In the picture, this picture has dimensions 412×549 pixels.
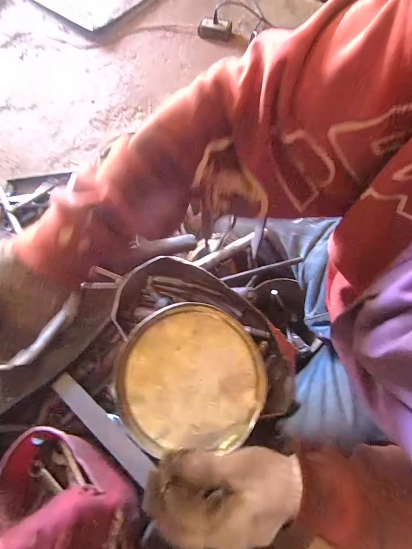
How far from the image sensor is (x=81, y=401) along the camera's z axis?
0.388 metres

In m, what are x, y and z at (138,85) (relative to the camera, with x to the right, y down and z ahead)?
(-0.259, -0.725, 1.038)

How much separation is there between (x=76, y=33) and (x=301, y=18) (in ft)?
2.936

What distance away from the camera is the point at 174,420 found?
341 mm

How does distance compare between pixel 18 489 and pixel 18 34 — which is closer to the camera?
pixel 18 489

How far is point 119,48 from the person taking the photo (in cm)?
106.7

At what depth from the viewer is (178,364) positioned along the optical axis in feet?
1.187

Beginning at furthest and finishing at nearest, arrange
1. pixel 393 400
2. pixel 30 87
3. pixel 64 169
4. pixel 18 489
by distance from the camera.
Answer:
pixel 30 87, pixel 64 169, pixel 18 489, pixel 393 400

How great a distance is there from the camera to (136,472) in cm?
35.6

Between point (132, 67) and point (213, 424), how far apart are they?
1244 mm

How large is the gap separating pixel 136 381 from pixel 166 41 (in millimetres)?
1242

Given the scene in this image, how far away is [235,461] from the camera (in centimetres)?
26.3

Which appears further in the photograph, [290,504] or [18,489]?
[18,489]

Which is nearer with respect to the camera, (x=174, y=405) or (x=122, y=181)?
(x=122, y=181)

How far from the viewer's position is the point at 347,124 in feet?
0.668

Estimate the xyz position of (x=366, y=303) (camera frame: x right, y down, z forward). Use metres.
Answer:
(0.142, 0.026, 0.239)

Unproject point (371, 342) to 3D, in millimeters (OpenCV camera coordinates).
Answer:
(140, 57, 229)

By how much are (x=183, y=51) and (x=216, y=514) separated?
4.383ft

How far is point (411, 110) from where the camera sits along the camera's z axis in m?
0.181

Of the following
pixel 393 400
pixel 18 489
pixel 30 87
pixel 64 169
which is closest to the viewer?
pixel 393 400

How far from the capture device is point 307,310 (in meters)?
0.485

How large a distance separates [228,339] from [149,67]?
1.144 m

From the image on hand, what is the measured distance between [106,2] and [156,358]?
1.766 m
